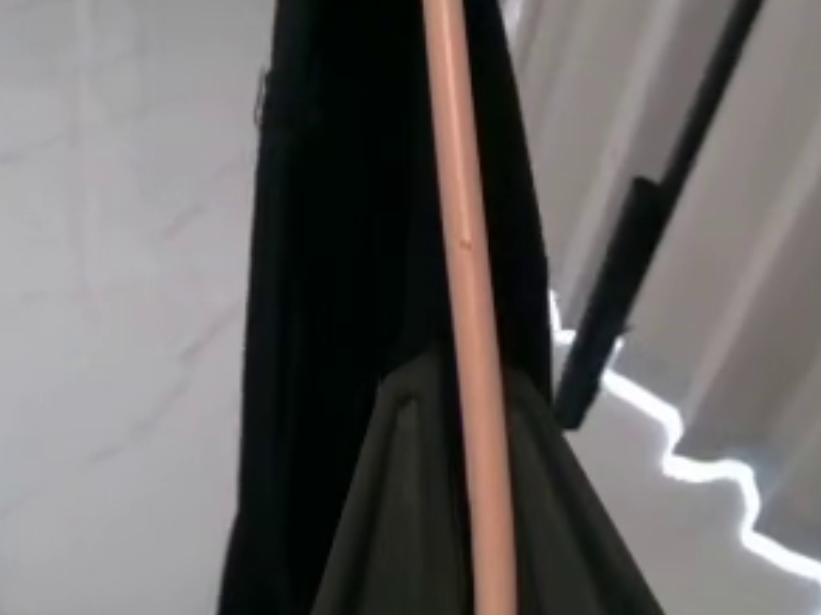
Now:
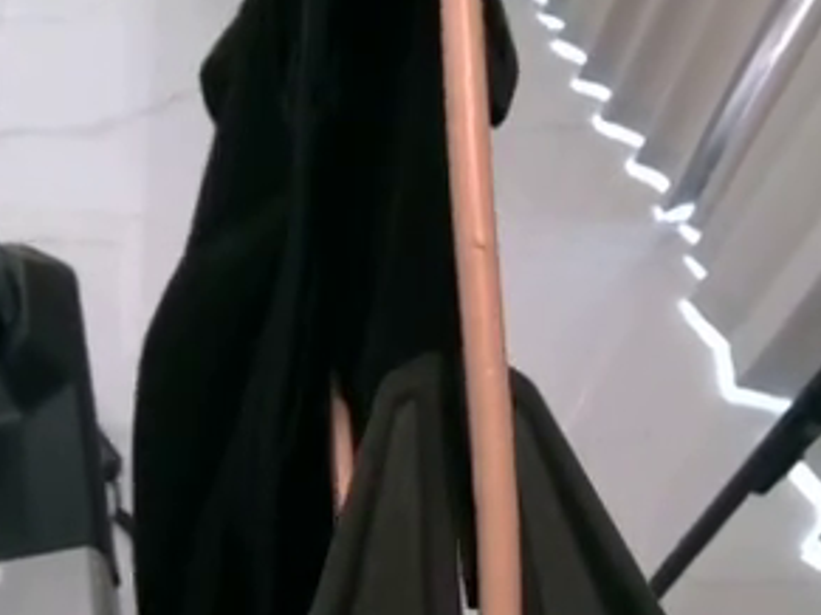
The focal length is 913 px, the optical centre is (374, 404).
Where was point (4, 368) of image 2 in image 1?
out of view
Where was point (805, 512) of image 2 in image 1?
[654, 430]
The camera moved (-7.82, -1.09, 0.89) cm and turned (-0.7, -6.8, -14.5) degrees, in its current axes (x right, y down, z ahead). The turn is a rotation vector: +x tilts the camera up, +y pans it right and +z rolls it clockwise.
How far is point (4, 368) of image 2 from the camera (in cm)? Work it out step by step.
In image 1: out of view, so can't triangulate
Depth by eye ≈ 45.8 cm
